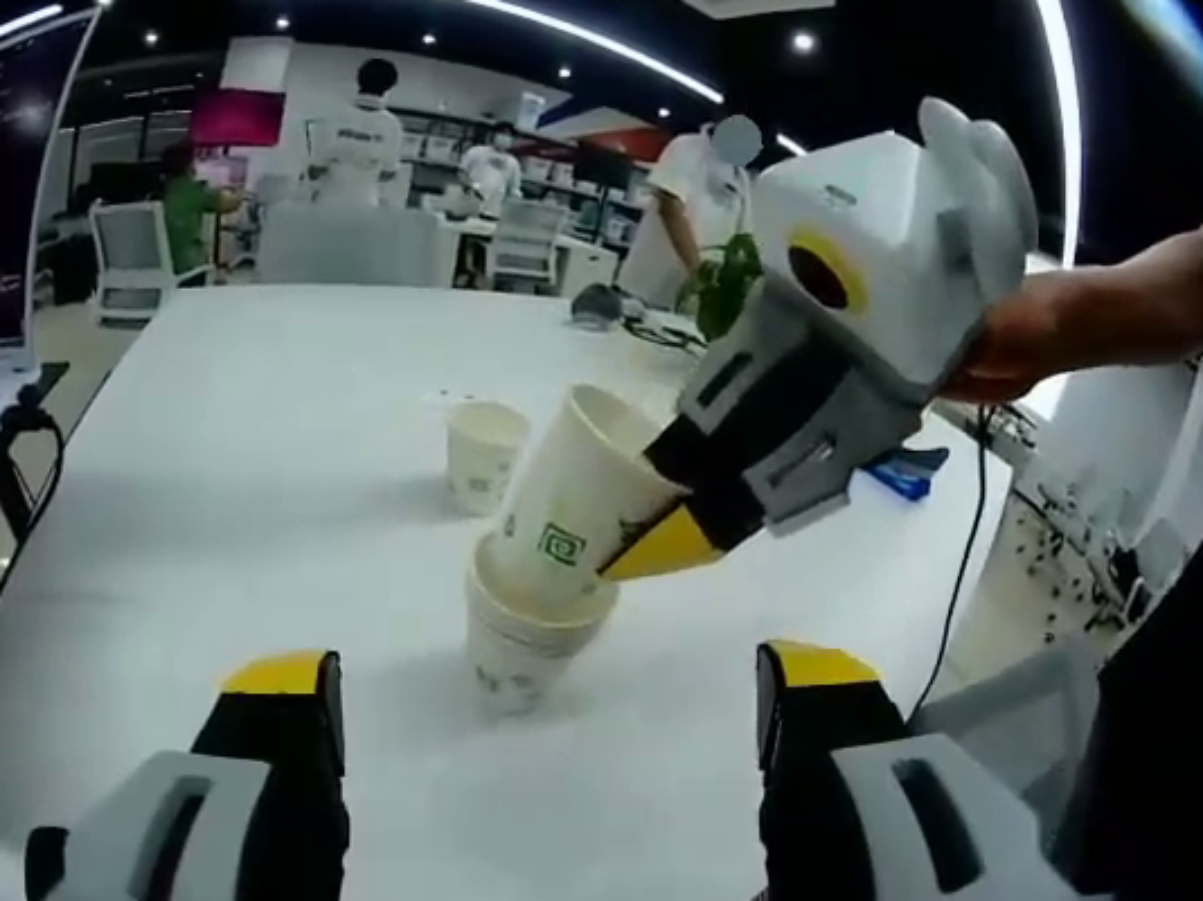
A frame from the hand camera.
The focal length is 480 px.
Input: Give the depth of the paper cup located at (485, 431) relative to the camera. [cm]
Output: 40.5cm
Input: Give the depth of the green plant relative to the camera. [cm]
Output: 79.7cm
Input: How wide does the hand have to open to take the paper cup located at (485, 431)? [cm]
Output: 5.6cm
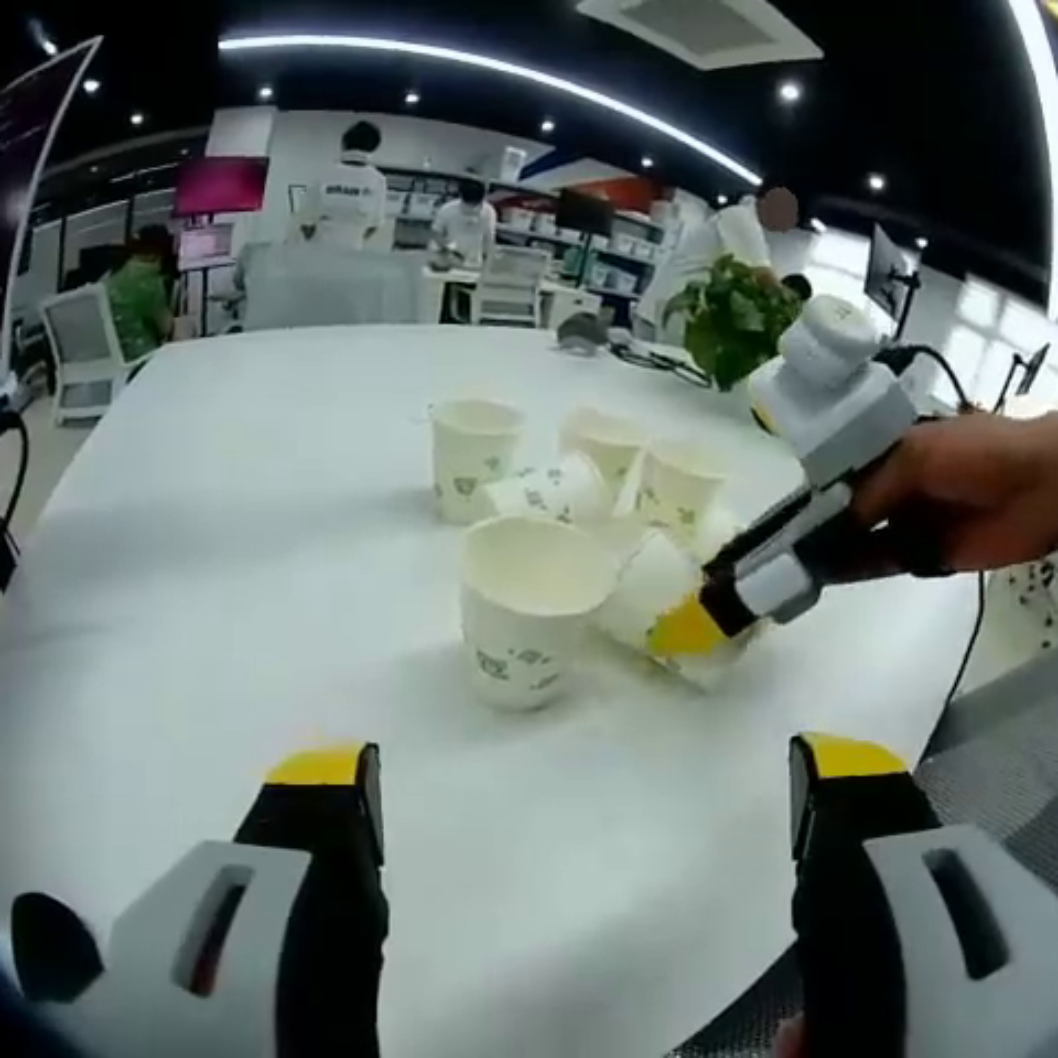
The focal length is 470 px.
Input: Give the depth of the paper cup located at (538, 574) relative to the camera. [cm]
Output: 24.0cm
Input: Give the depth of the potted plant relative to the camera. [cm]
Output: 72.2cm
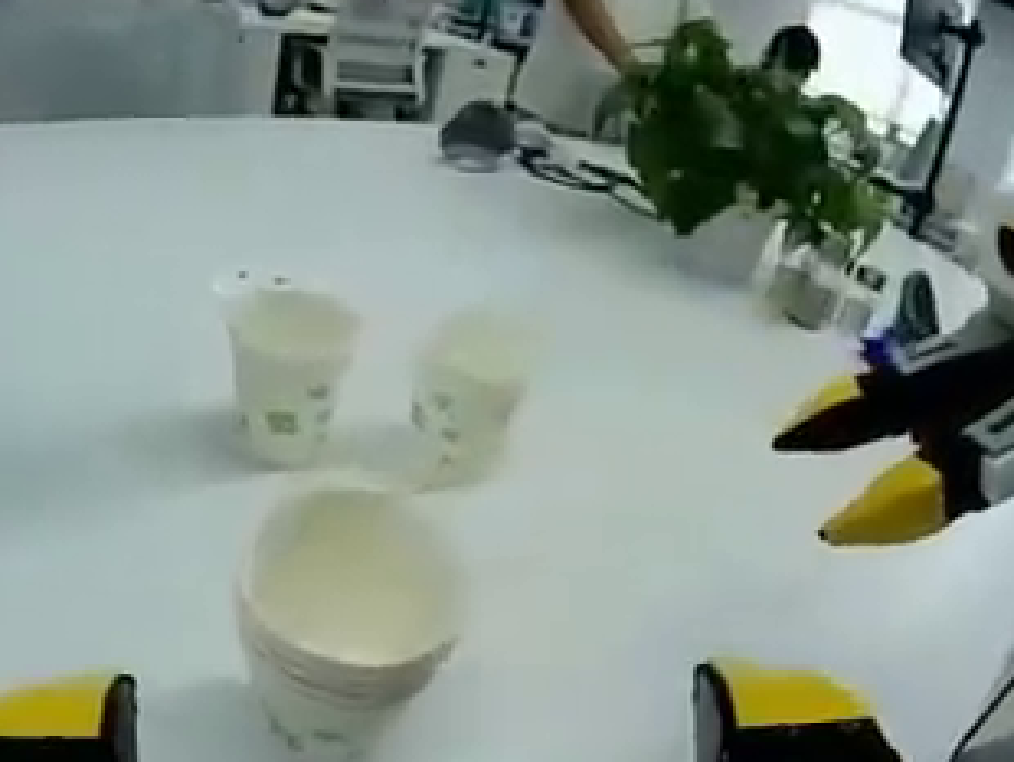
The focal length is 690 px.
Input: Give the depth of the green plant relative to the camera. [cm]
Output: 70.2cm
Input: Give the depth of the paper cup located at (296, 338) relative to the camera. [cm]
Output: 38.9cm
